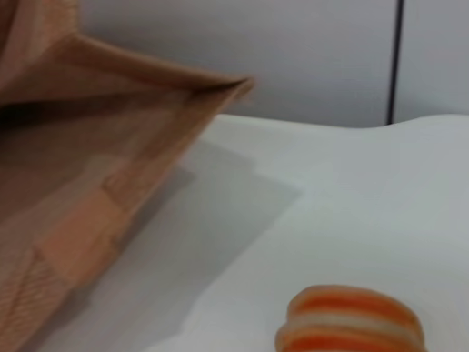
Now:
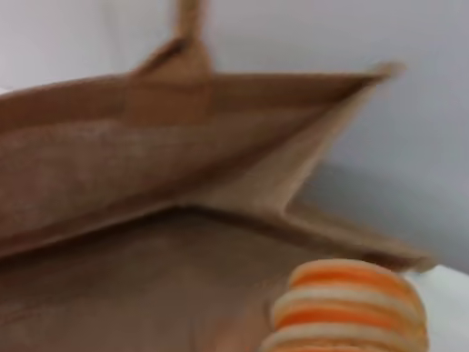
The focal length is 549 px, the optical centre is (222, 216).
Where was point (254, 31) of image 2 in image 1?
out of view
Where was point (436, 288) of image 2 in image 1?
[264, 151]
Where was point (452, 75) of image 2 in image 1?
out of view
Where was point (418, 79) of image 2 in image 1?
out of view
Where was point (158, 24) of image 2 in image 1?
out of view
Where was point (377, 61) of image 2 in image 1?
out of view
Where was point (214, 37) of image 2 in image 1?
out of view
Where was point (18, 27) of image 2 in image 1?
out of view
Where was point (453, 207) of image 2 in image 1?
[270, 64]
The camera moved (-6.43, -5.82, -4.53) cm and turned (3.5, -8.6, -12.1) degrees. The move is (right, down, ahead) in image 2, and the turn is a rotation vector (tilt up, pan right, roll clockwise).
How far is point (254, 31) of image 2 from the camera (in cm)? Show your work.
Match in image 1: out of view, so can't triangulate
Depth by eye: about 41.8 cm
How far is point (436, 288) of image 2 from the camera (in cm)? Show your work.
Match in image 1: (264, 151)
Lens distortion: small
Corrected for the turn = (264, 151) rotated by (-3.5, 8.6, 12.1) degrees = (357, 203)
Disparity in y = 203 - 288 = -85 px
Pixels from centre = 203 - 216 = -13 px
Depth = (focal length * move down - pixels from centre * move ahead) / disparity = (549 * (-5.82) - (-13) * (-4.53)) / (-85) = (-3195.18 - 58.89) / (-85) = -3254.07 / (-85) = 38.3 cm
